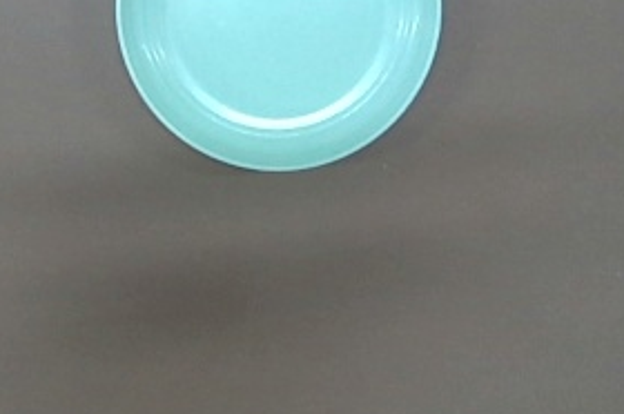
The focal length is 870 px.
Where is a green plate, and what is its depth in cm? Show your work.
Position in the image: (277, 10)
Endpoints: (114, 8), (442, 8)
Size in the image = 442 - 114 = 328 px
Real size: about 19.9 cm
Depth = focal length * real size / size in the image = 870 * 19.9 / 328 = 52.8 cm
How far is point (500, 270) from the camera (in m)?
0.580
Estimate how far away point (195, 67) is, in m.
0.546
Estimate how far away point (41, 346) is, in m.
0.584
